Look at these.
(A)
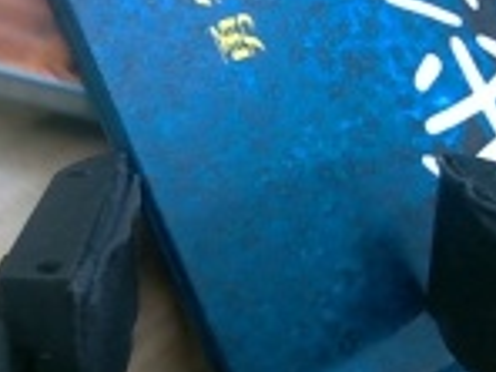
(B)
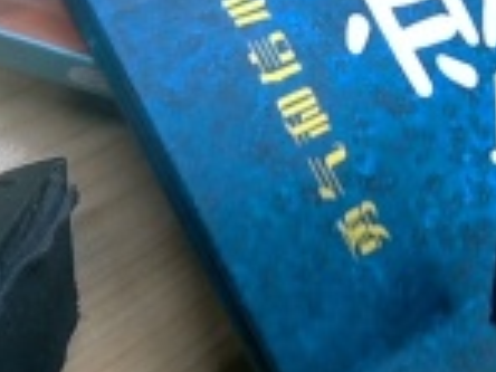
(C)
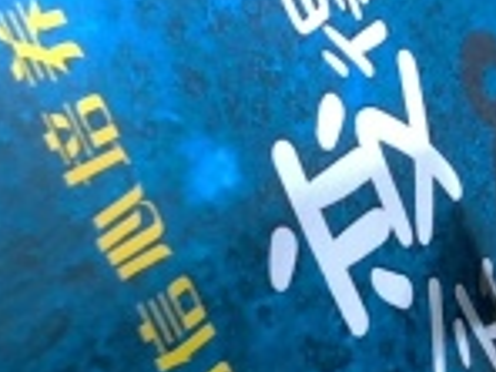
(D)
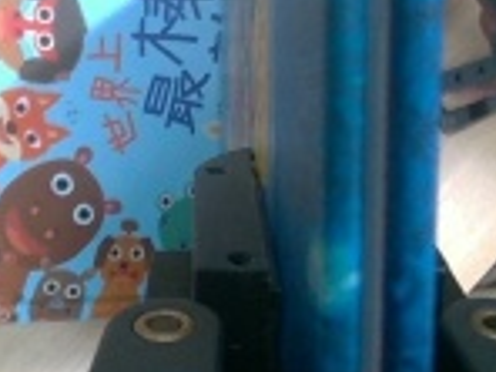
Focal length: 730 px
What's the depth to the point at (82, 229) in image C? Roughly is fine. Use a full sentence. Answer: The z-distance from the camera to the point at (82, 229) in image C is 8 centimeters.
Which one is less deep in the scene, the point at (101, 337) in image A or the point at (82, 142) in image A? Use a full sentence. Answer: When the point at (101, 337) in image A and the point at (82, 142) in image A are compared by distance to the camera, the closer is the point at (101, 337) in image A.
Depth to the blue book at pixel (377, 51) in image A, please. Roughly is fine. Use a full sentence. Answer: The blue book at pixel (377, 51) in image A sits 11 centimeters from the camera.
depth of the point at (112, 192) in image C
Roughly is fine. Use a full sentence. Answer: The depth of the point at (112, 192) in image C is 8 centimeters.
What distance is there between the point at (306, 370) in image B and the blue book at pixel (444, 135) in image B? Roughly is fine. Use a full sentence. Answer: The segment joining the point at (306, 370) in image B and the blue book at pixel (444, 135) in image B has a length of 4 centimeters.
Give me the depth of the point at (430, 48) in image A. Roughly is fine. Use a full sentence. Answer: The point at (430, 48) in image A has a depth from the camera of 11 centimeters.
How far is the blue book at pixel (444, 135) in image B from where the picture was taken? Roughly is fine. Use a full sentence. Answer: The range from the camera to the blue book at pixel (444, 135) in image B is 11 centimeters.
